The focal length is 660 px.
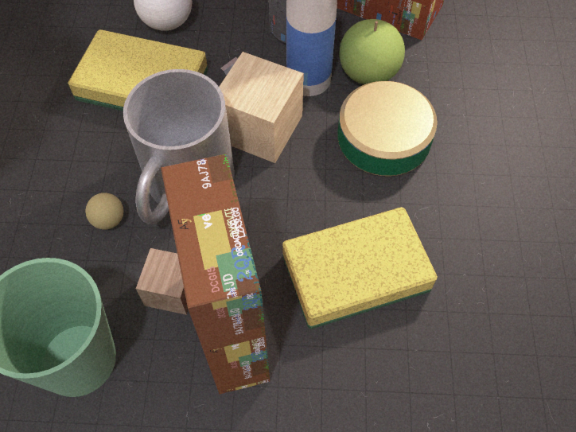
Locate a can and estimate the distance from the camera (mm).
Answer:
[386, 128], 566 mm

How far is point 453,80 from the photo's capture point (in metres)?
0.637

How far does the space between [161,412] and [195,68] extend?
0.309 metres

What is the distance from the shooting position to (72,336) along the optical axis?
0.508 metres

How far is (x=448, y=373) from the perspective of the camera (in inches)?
19.56

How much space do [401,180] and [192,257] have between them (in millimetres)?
281

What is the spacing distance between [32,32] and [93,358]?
0.389 metres

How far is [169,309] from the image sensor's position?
519mm

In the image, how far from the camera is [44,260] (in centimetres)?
43.9

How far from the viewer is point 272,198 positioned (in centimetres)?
57.2

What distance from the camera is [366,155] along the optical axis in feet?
1.839

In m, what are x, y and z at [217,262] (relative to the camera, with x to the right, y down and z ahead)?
(-0.037, 0.025, 0.349)

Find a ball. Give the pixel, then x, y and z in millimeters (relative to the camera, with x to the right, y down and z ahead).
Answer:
[162,1], at (-119, -203, 625)

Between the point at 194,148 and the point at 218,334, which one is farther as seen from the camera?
the point at 194,148

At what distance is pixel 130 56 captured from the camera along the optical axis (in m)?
0.620

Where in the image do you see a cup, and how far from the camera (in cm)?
(46, 328), 49.4 cm

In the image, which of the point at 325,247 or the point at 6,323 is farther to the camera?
the point at 325,247

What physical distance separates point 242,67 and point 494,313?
11.51 inches

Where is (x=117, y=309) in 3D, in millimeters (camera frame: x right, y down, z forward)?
(-135, 74, 522)

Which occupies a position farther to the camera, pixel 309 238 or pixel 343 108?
pixel 343 108
